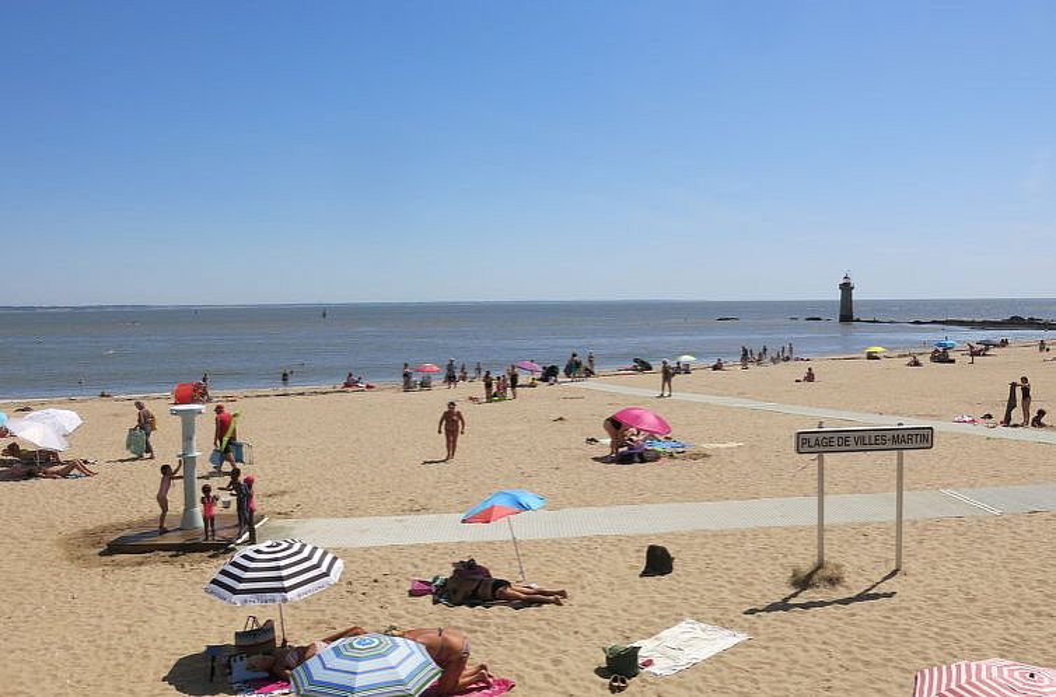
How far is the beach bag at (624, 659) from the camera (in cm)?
684.8
